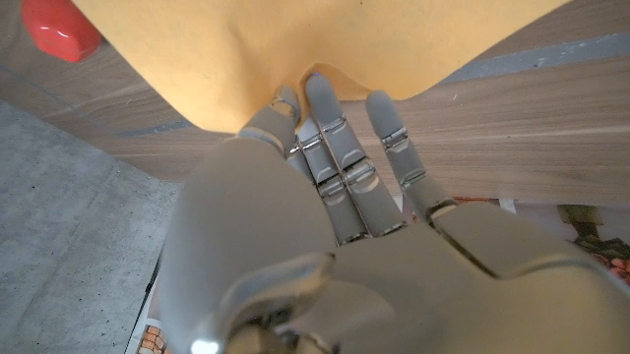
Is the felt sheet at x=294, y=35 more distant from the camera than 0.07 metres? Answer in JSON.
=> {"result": true}
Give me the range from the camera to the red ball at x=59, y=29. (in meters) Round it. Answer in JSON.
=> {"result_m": 0.21}
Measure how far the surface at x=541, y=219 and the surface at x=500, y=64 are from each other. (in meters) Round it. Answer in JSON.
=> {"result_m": 0.29}
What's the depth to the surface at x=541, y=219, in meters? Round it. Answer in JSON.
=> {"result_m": 0.33}
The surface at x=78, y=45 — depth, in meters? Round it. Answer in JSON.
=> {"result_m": 0.23}
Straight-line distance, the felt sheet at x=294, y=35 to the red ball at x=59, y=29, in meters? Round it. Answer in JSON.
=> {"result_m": 0.25}
